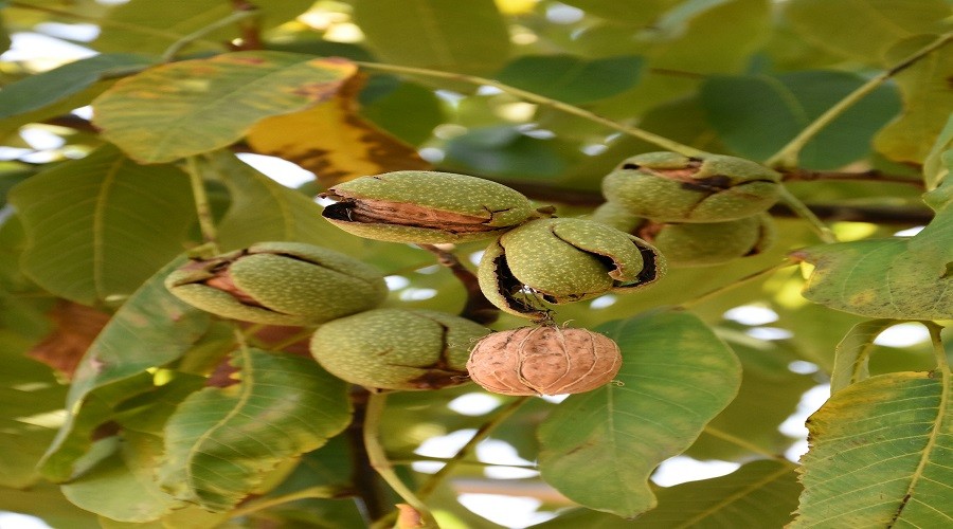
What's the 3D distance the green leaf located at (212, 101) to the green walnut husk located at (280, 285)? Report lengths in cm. about 5.6 cm
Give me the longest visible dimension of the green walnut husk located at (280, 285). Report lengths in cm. about 5.7 cm
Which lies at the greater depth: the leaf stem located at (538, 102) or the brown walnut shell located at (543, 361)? the leaf stem
